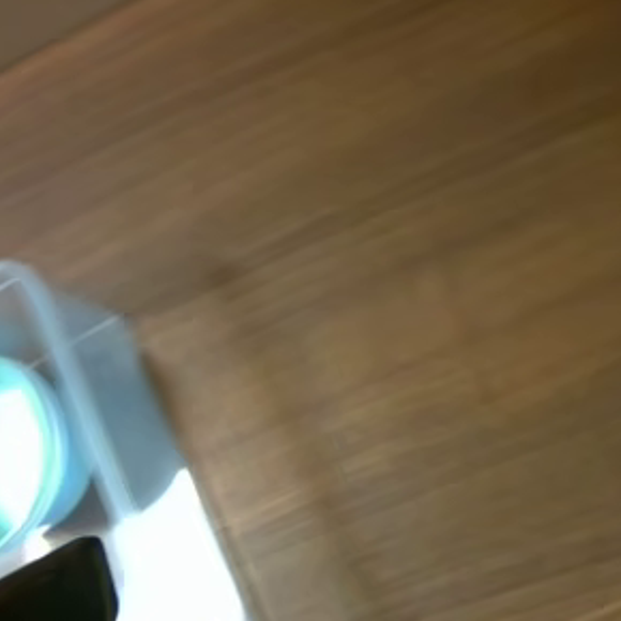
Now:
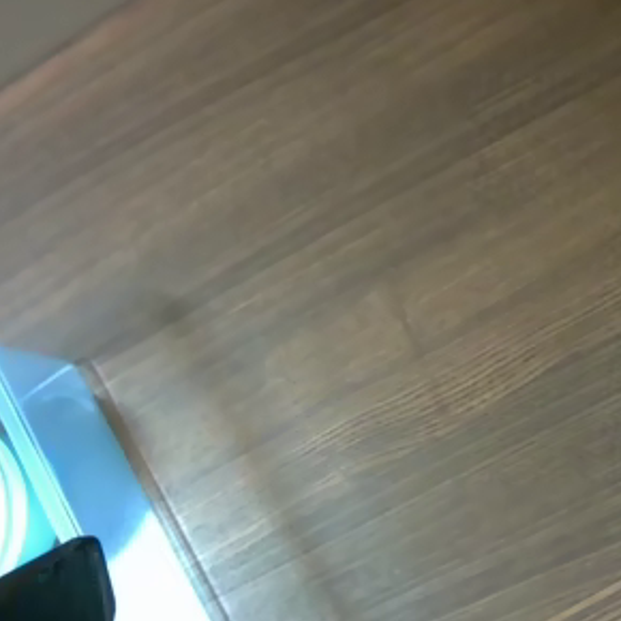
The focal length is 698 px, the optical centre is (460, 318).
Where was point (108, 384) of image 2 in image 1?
[152, 340]
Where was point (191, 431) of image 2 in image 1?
[232, 396]
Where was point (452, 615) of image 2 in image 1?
[479, 605]
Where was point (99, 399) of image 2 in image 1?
[143, 354]
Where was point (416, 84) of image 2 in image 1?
[489, 73]
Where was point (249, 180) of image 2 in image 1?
[312, 152]
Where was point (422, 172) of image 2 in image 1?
[488, 161]
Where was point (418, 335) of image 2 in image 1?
[470, 322]
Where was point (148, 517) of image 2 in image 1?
[182, 476]
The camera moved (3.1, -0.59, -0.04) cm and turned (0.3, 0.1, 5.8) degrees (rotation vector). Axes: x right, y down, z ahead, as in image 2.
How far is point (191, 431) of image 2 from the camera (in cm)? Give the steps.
In image 1: (232, 396)
Lens distortion: small
Corrected for the turn = (232, 396) rotated by (-0.3, -0.1, -5.8) degrees = (240, 422)
Shift in x = 240 − 191 = 49 px
Pixels from centre = 240 − 460 = -220 px
Depth = (focal length × move right − pixels from centre × move ahead) / shift = (698 × 3.1 − (-220) × (-0.04)) / 49 = (2163.8 − 8.8) / 49 = 2155 / 49 = 44.0 cm
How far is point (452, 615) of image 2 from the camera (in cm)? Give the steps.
In image 1: (479, 605)
Lens distortion: small
Corrected for the turn = (479, 605) rotated by (-0.3, -0.1, -5.8) degrees = (507, 606)
Shift in x = 507 − 452 = 55 px
Pixels from centre = 507 − 460 = 47 px
Depth = (focal length × move right − pixels from centre × move ahead) / shift = (698 × 3.1 − 47 × (-0.04)) / 55 = (2163.8 − (-1.88)) / 55 = 2165.68 / 55 = 39.4 cm
